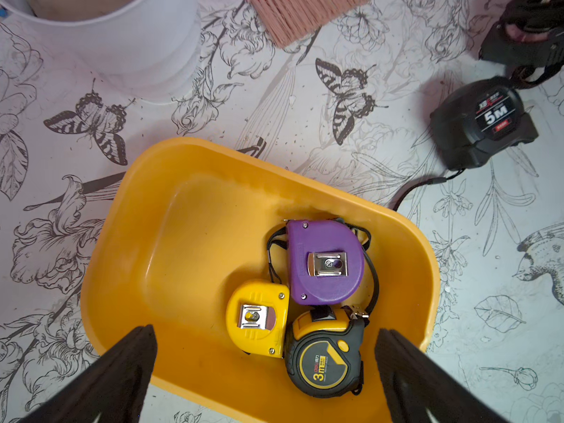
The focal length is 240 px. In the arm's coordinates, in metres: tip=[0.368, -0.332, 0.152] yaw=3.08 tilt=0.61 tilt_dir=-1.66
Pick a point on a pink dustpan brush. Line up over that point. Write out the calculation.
Pink dustpan brush: at (290, 18)
Where the gripper would land: (267, 289)
Error right in the picture ≈ 0.026 m
Error up in the picture ≈ 0.252 m
Picture right, in the arm's axes = (cos(yaw), sin(yaw)) = (cos(3.08), sin(3.08)) = (-0.998, 0.062)
Picture up, in the arm's axes = (-sin(yaw), cos(yaw)) = (-0.062, -0.998)
Move = error right * picture right + error up * picture up = 0.026 * (-0.998, 0.062) + 0.252 * (-0.062, -0.998) = (-0.042, -0.250) m
New position = tip + move = (0.368, -0.332) + (-0.042, -0.250) = (0.326, -0.582) m
Length of the move = sqrt((-0.042)^2 + (-0.250)^2) = 0.254 m
Already lined up (within 0.02 m)? 0.254 >= 0.02, so no
